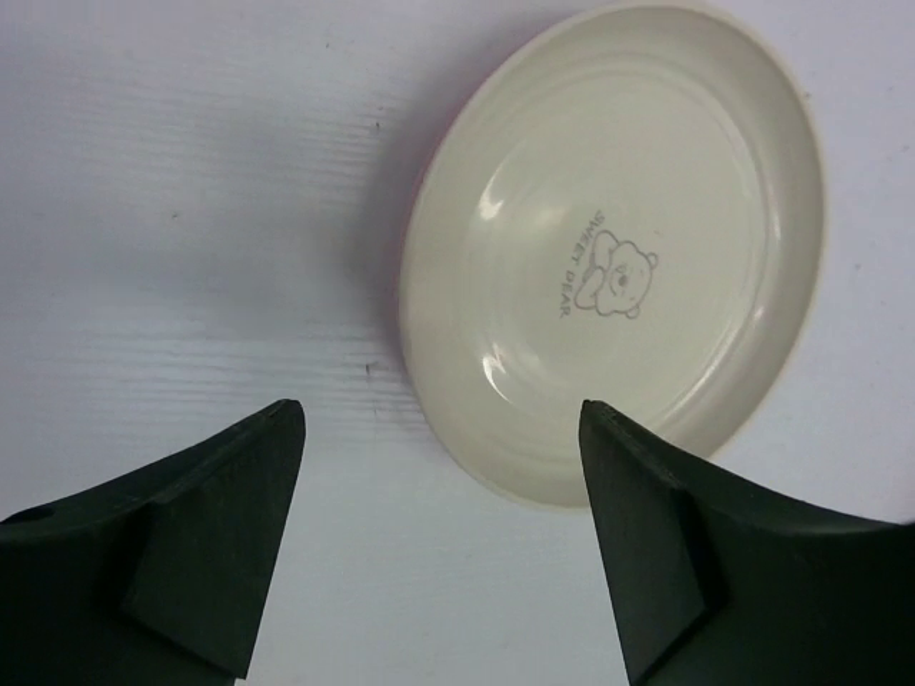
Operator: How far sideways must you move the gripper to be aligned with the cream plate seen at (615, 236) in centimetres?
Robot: Right by 7.4 cm
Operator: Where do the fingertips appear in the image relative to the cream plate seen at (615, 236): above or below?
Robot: Below
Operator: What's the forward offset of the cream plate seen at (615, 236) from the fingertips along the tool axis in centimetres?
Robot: 11.2 cm
